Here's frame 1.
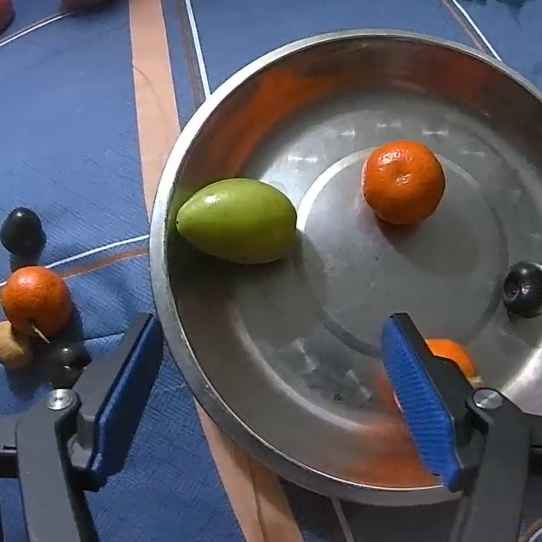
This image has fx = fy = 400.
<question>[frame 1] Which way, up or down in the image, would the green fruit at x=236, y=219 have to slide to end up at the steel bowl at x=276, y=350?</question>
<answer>down</answer>
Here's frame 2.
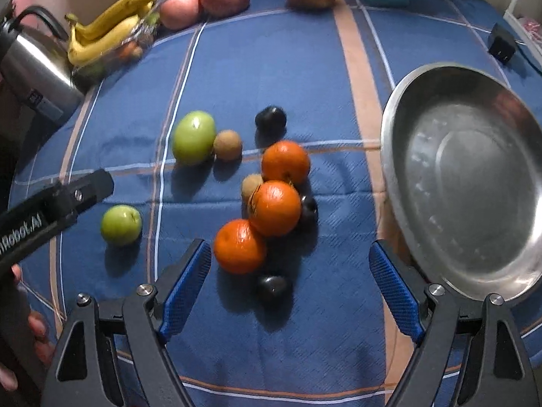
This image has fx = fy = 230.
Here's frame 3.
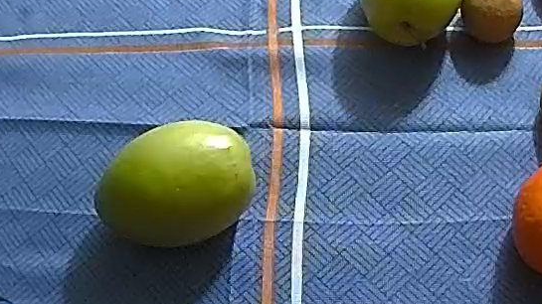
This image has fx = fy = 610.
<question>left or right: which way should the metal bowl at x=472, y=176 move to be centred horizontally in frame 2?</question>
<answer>left</answer>
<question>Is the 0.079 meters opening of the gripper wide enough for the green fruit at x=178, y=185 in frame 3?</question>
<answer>yes</answer>
